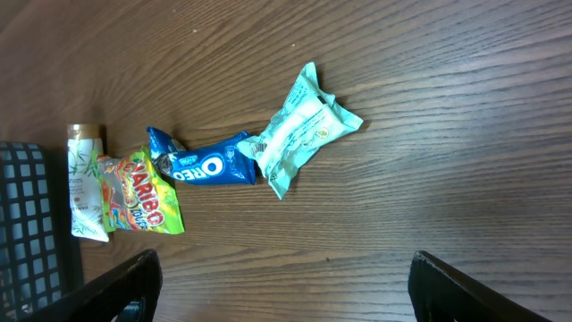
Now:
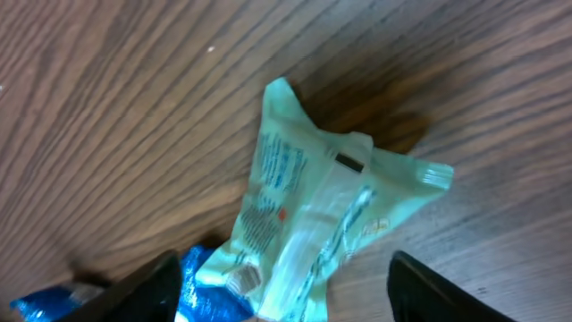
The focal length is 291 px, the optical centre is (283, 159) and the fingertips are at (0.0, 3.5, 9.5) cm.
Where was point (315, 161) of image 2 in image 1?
[310, 94]
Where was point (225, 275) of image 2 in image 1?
[251, 144]
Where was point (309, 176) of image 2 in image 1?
[305, 99]
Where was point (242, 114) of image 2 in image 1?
[292, 78]
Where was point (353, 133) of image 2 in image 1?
[330, 93]
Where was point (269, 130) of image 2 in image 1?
[299, 79]
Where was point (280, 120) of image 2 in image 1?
[305, 77]
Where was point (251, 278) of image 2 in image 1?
[262, 148]
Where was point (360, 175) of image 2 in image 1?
[323, 105]
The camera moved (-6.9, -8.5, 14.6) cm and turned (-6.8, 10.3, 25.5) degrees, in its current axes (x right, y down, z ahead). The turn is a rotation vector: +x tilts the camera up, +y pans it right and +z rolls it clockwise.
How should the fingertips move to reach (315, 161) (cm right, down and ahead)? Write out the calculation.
Match in image 1: (310, 94)
Lens distortion: small
With the camera's turn undone = (310, 94) rotated by (6.8, -10.3, -25.5) degrees = (219, 63)
Disparity in y = 63 - 161 = -98 px
Pixels from centre = 63 - 159 = -96 px
Depth = (focal length * move down - pixels from centre * move ahead) / disparity = (291 * (-8.5) - (-96) * 14.6) / (-98) = (-2473.5 - (-1401.6)) / (-98) = -1071.9 / (-98) = 10.9 cm
Right of the camera = (x - centre x) * depth / focal length = (315 - 283) * 10.9 / 291 = 1.2 cm
Down from the camera = (y - centre y) * depth / focal length = (161 - 159) * 10.9 / 291 = 0.1 cm
From the fingertips = (right, down, depth) - fingertips = (1.2, 0.1, 10.9) - (0.0, 3.5, 9.5) = (1.2, -3.4, 1.4) cm
Between the fingers? no
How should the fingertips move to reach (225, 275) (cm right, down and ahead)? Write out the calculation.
Match in image 1: (251, 144)
Lens distortion: small
With the camera's turn undone = (251, 144) rotated by (6.8, -10.3, -25.5) degrees = (186, 137)
Disparity in y = 137 - 275 = -138 px
Pixels from centre = 137 - 159 = -22 px
Depth = (focal length * move down - pixels from centre * move ahead) / disparity = (291 * (-8.5) - (-22) * 14.6) / (-138) = (-2473.5 - (-321.2)) / (-138) = -2152.3 / (-138) = 15.6 cm
Right of the camera = (x - centre x) * depth / focal length = (225 - 283) * 15.6 / 291 = -3.1 cm
Down from the camera = (y - centre y) * depth / focal length = (275 - 159) * 15.6 / 291 = 6.2 cm
From the fingertips = (right, down, depth) - fingertips = (-3.1, 6.2, 15.6) - (0.0, 3.5, 9.5) = (-3.1, 2.7, 6.1) cm
Between the fingers? no
